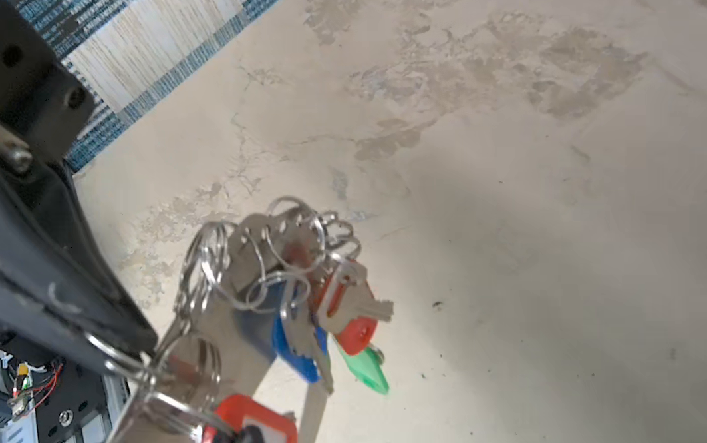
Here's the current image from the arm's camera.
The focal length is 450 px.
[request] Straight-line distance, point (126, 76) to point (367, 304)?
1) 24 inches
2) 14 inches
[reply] 1
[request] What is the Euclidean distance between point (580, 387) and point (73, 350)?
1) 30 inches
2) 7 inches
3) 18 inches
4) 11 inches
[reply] 4
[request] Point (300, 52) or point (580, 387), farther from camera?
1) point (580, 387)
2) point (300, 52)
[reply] 2
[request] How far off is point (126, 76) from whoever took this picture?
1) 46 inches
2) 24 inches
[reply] 2
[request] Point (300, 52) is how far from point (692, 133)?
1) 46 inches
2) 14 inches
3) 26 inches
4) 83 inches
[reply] 2
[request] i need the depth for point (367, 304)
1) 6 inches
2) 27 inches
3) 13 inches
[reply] 1
